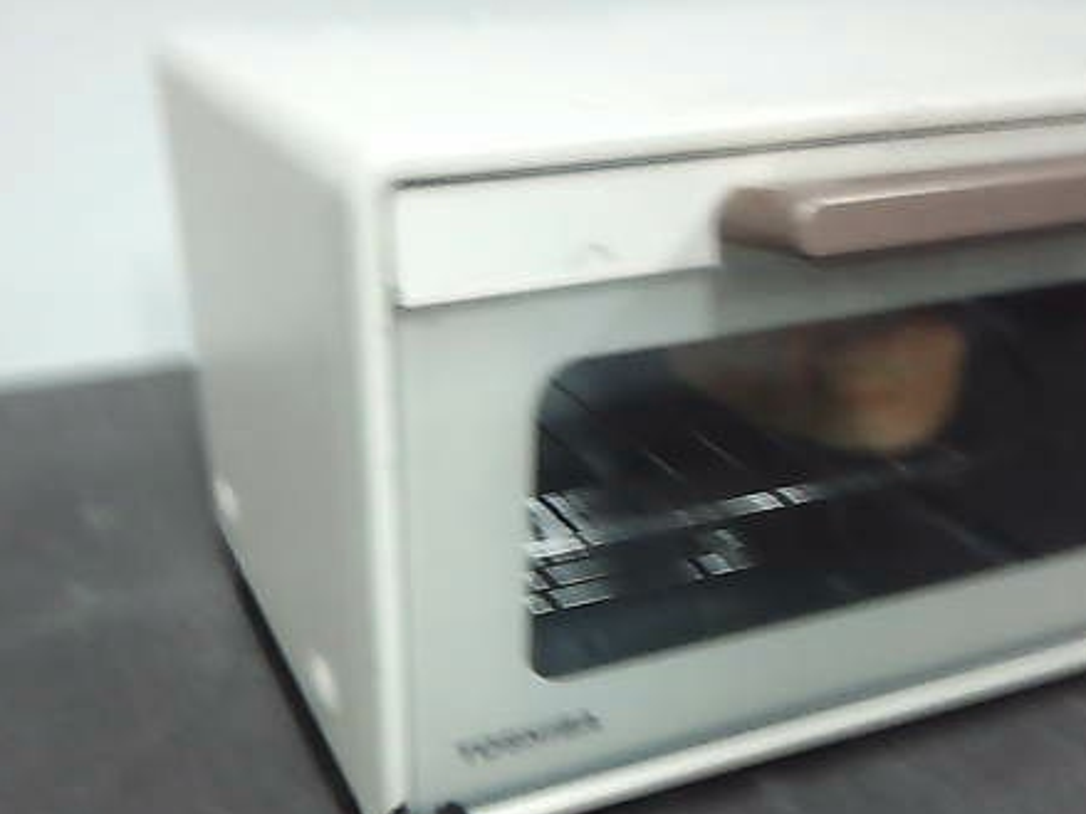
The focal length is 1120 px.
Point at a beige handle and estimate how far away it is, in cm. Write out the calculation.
Position in the image: (886, 211)
Opposite edges: (958, 166), (966, 239)
Size in the image = sqrt((966 - 958)^2 + (239 - 166)^2) = 73 px
Actual size ≈ 1.6 cm
Distance = focal length * actual size / size in the image = 1120 * 1.6 / 73 = 24.5 cm
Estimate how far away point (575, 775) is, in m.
0.316
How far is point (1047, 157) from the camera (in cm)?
25.6
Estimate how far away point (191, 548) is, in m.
0.505
